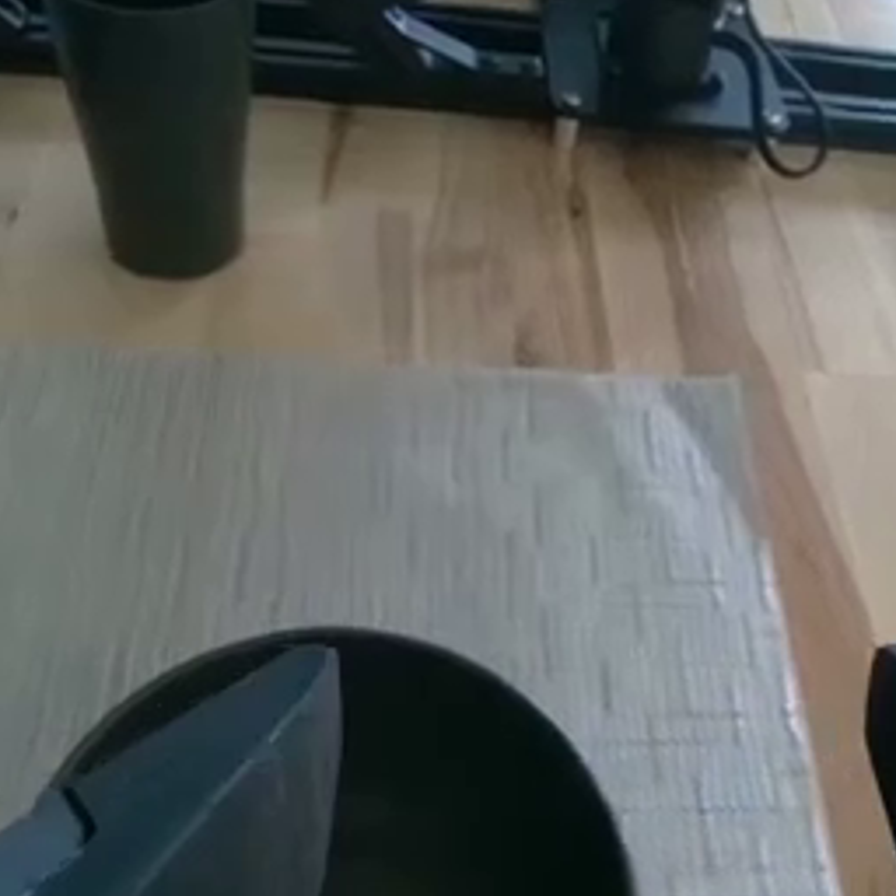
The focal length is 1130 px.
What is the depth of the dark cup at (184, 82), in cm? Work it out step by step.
True size ≈ 6.7 cm
Endpoints: (74, 107), (248, 69)
Apparent size = √((248 − 74)² + (107 − 69)²) = 178 px
Distance from the camera = focal length × true size / apparent size = 1130 × 6.7 / 178 = 42.5 cm
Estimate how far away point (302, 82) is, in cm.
59.1
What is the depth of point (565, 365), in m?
0.500
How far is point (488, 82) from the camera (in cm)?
59.7
